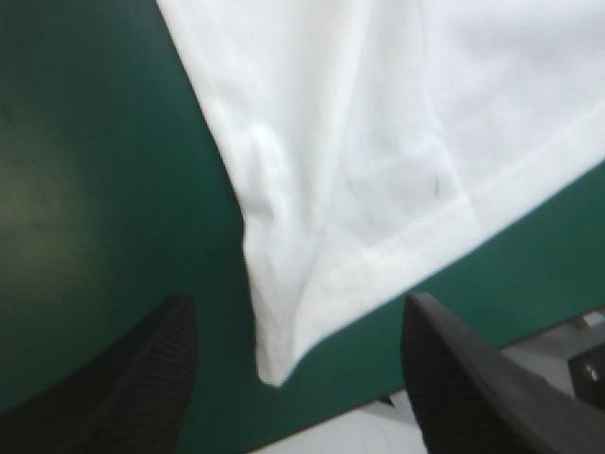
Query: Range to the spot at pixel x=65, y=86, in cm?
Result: 17.0 centimetres
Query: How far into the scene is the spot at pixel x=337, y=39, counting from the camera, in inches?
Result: 7.0 inches
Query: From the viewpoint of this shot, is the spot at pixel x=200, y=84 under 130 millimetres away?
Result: no
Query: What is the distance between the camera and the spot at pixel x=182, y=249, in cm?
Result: 19.3 centimetres
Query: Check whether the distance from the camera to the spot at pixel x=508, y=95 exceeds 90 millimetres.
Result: yes
